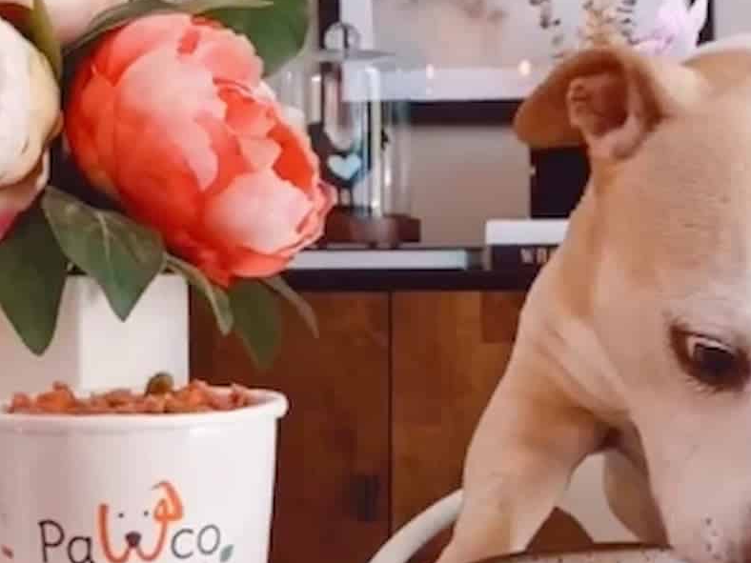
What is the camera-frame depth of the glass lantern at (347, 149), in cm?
210.5
